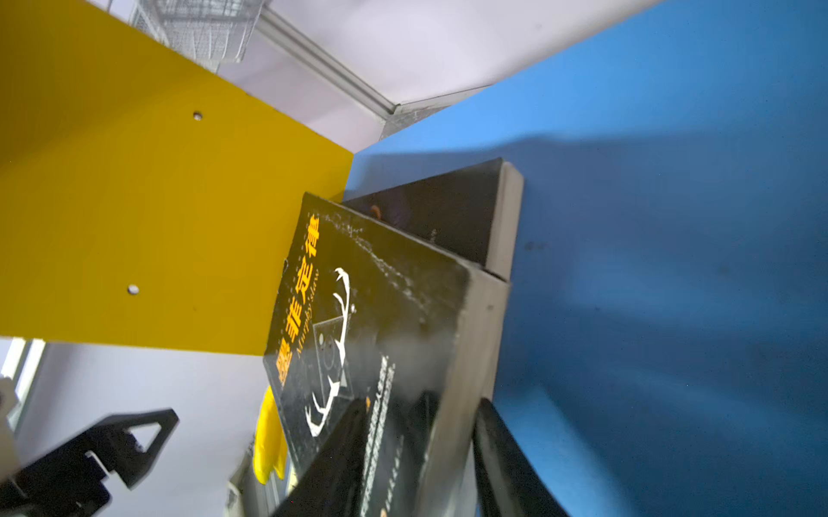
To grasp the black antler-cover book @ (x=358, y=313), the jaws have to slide left.
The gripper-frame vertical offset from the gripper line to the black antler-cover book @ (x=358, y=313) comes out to 0.4in up.
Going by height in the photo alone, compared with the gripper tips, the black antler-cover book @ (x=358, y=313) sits higher.
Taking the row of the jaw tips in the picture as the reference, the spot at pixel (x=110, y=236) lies above it.
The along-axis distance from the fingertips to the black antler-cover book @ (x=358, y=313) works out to 1.4in.
